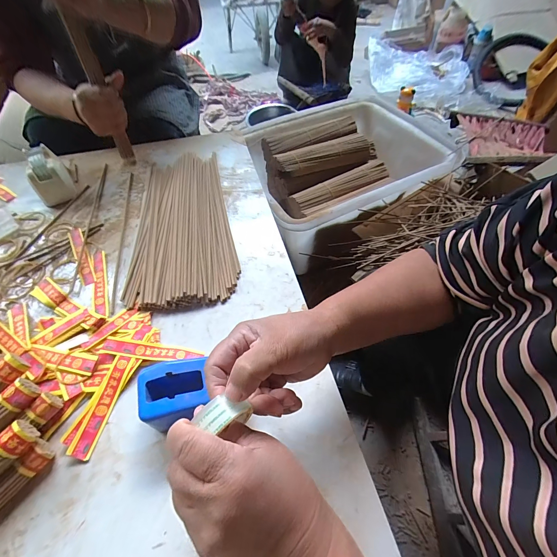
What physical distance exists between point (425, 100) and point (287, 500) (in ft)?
6.09

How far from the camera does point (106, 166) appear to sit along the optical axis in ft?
1.89

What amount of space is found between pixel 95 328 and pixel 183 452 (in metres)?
0.25

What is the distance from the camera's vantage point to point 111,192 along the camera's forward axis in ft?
1.75

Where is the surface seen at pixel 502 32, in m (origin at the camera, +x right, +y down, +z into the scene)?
(1.363, -1.495, 1.745)

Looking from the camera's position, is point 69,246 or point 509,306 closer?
point 509,306

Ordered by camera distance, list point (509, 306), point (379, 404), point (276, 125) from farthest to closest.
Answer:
point (276, 125) → point (379, 404) → point (509, 306)

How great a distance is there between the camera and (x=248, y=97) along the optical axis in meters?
1.63

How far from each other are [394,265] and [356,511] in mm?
236

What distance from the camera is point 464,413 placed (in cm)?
23.8

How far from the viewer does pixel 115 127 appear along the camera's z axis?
1.698ft

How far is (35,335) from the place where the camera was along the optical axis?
35.7cm

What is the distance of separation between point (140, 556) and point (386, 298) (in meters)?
0.31

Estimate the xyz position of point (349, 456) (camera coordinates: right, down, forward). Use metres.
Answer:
(0.071, 0.177, 0.286)

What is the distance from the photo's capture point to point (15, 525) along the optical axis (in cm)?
25.8

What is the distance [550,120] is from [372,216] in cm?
103.5

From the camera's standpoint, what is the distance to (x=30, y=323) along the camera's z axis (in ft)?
1.22

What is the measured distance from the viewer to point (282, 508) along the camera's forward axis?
0.17 m

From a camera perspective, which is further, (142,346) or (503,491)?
(142,346)

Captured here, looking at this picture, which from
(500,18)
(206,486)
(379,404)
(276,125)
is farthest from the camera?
(500,18)

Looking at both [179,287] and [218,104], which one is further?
[218,104]

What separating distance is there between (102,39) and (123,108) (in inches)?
6.85

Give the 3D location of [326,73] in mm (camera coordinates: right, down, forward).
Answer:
(233, -1002, 1407)
